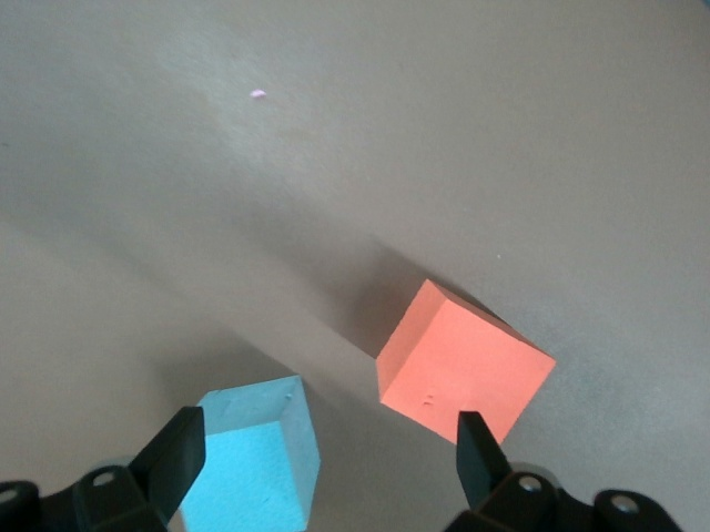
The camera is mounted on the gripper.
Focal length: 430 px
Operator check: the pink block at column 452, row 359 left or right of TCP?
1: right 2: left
1
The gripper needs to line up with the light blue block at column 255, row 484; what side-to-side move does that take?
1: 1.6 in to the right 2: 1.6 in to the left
2
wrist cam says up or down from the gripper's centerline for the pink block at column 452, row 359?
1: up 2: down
1
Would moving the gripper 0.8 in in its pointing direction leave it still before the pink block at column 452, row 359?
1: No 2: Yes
2
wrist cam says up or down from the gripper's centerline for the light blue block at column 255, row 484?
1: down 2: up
1
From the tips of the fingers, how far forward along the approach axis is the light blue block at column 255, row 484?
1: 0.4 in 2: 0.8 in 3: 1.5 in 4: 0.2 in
3
